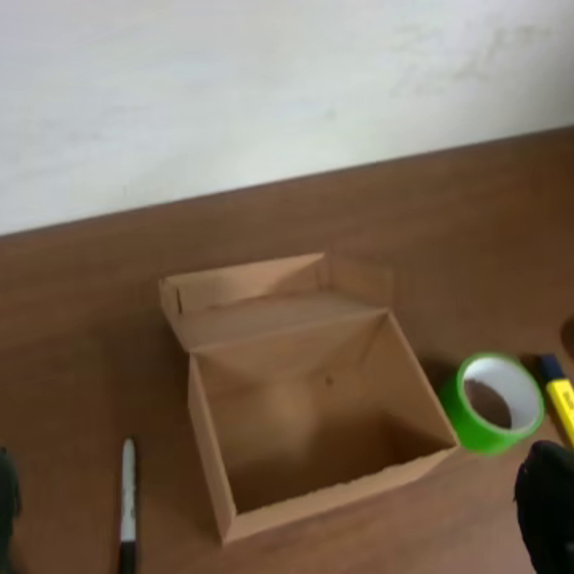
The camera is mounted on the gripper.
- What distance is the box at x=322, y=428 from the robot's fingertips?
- 434 millimetres.
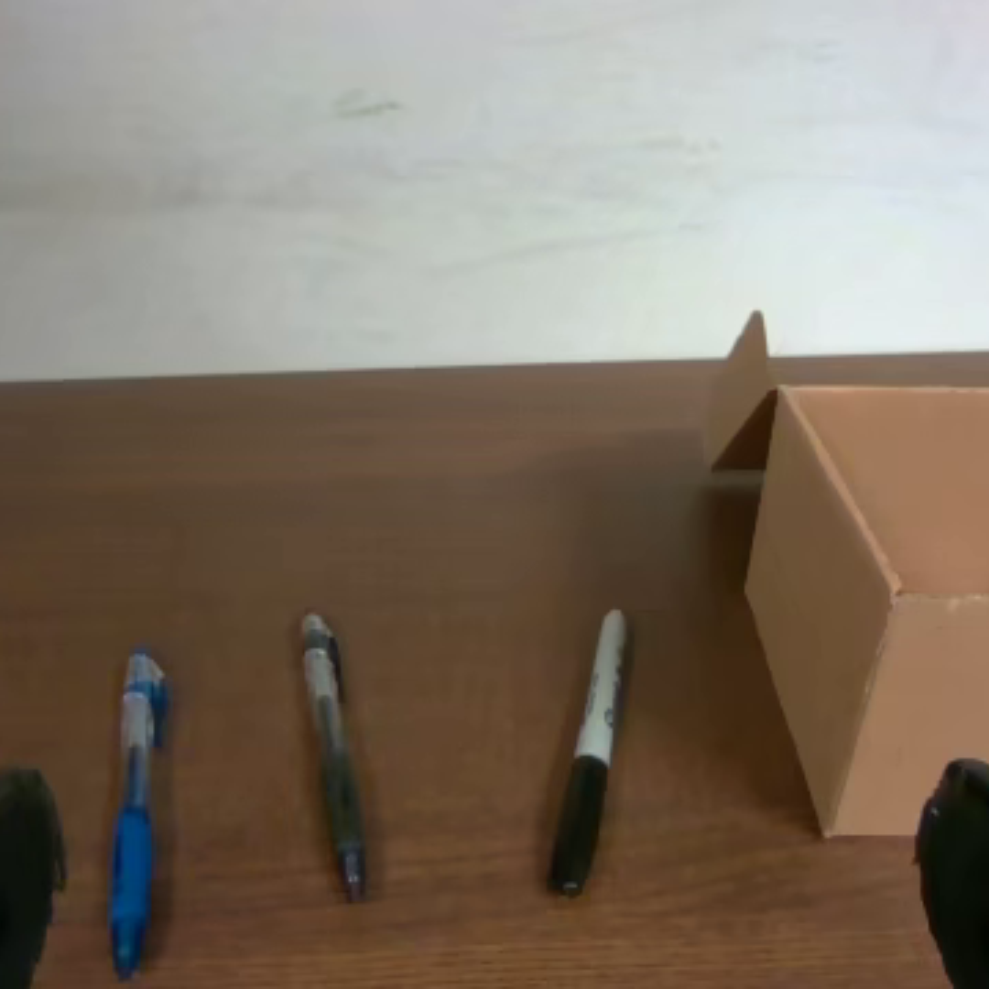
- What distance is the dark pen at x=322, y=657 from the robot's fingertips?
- 274 millimetres.
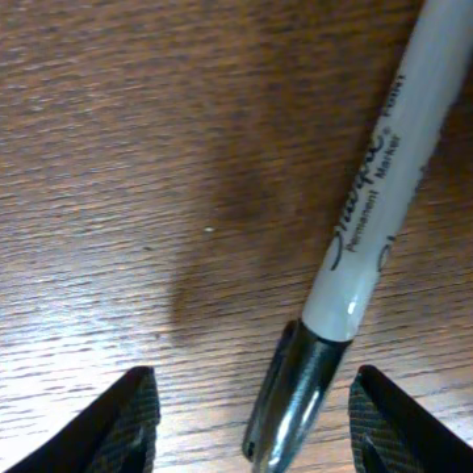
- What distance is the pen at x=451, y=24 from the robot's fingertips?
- 81 millimetres.
